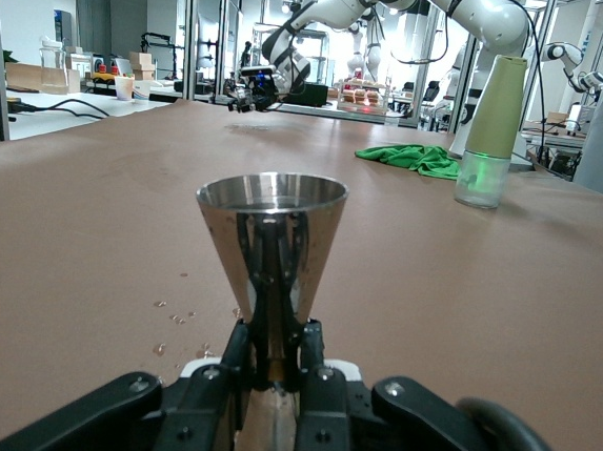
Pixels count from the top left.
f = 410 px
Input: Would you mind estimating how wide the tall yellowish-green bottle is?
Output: About 6.6cm.
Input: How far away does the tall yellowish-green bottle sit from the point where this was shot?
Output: The depth is 64.5cm.
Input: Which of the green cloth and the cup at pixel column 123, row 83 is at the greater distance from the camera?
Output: The cup lies farther out.
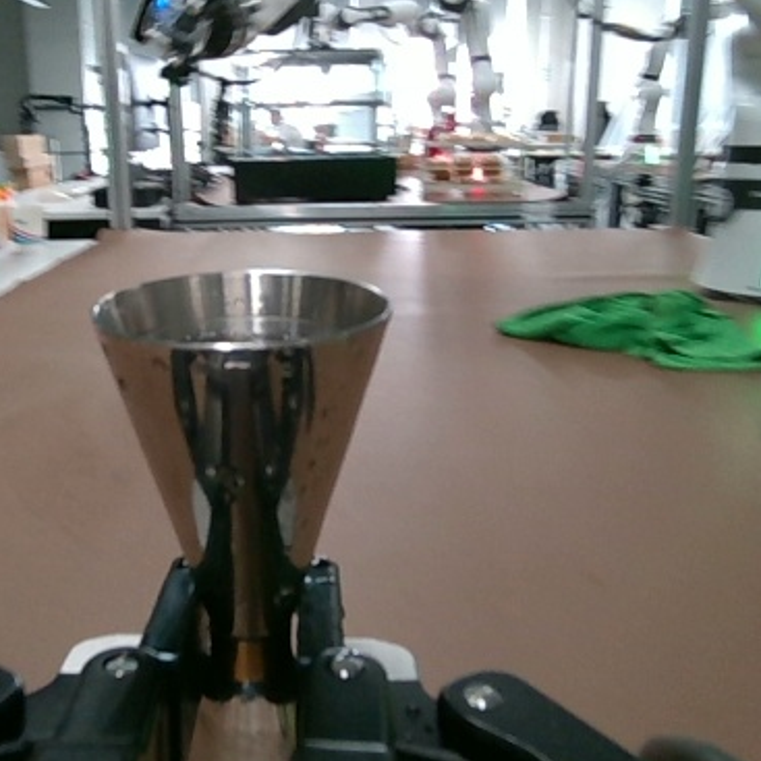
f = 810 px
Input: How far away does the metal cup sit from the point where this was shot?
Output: The depth is 10.9cm.
